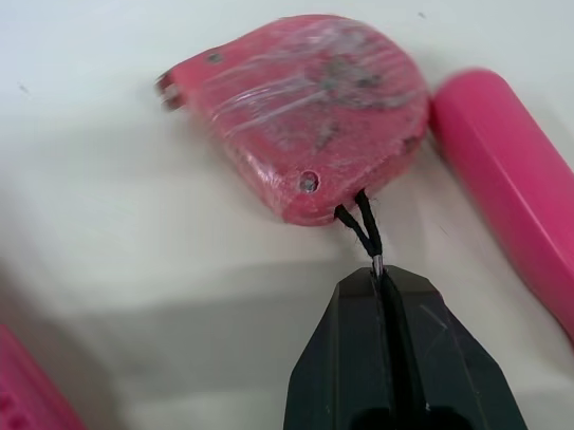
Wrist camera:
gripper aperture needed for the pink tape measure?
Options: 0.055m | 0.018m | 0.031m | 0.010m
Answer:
0.055m
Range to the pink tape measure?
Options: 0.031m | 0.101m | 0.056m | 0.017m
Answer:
0.101m
